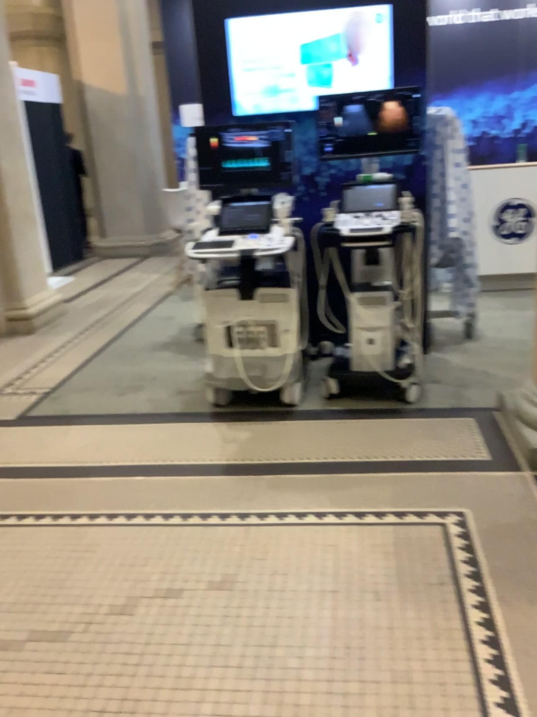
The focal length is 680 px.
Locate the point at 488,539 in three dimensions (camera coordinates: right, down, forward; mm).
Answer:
(808, 665, 2486)

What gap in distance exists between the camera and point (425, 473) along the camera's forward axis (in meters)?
3.00

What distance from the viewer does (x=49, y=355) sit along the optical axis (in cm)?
497

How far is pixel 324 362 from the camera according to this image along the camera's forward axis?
3912 mm

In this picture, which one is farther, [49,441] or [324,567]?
[49,441]

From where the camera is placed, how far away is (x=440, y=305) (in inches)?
185

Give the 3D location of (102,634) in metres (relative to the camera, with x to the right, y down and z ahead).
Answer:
(-0.52, 0.87, 2.16)

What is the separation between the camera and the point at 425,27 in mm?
3925

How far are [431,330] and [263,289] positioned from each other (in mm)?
1457

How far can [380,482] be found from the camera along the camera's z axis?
2949 millimetres

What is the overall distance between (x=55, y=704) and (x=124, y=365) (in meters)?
2.96

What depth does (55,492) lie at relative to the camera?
3090 mm

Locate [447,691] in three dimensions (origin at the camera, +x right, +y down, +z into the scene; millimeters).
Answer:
(482, 896, 1830)

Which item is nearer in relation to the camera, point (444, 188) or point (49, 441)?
point (49, 441)

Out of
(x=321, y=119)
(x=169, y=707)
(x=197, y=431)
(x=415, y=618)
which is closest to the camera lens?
(x=169, y=707)

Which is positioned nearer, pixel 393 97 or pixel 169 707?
pixel 169 707

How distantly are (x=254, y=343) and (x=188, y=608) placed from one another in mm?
1929

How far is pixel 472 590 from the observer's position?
87.9 inches

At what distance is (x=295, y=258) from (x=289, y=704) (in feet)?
8.89

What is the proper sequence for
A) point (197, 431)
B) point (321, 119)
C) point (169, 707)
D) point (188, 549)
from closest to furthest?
1. point (169, 707)
2. point (188, 549)
3. point (197, 431)
4. point (321, 119)

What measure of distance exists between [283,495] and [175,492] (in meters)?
0.48

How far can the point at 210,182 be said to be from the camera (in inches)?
150

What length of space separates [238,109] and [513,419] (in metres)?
2.44
